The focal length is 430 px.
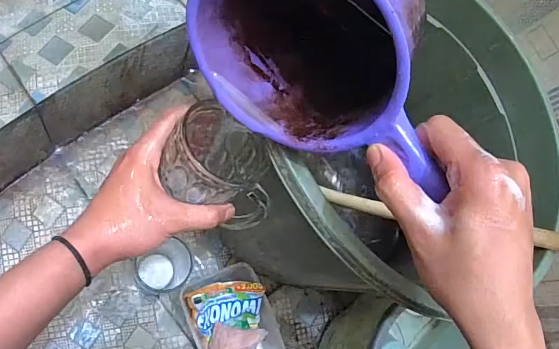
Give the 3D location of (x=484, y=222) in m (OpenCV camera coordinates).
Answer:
(0.104, 0.018, 0.200)

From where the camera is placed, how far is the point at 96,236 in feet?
0.96

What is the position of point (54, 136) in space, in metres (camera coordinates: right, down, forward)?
(-0.328, -0.070, 0.586)

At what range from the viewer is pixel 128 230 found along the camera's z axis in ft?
1.00

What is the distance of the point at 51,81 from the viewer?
0.49 meters

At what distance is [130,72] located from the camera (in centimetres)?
59.1

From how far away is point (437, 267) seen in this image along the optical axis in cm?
21.7

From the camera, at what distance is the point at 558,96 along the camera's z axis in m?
0.49

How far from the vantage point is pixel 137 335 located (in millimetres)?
597

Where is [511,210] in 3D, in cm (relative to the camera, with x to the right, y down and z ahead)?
(12.0, 1.1, 20.0)

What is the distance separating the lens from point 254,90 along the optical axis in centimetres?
30.6

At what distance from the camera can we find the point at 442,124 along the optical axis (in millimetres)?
227

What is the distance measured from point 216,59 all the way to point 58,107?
0.33 metres
